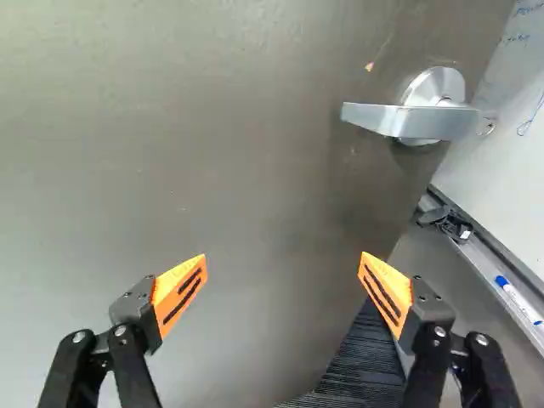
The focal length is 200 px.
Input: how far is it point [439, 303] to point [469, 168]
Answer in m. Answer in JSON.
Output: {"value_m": 0.828}
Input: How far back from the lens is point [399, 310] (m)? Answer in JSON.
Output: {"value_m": 0.125}
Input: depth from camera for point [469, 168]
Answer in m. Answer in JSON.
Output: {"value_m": 0.682}
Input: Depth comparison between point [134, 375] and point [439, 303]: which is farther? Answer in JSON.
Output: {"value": "point [439, 303]"}
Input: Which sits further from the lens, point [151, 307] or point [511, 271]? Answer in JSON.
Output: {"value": "point [511, 271]"}
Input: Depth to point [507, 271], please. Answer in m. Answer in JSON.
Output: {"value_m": 0.491}
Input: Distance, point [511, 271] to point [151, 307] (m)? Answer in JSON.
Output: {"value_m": 0.761}
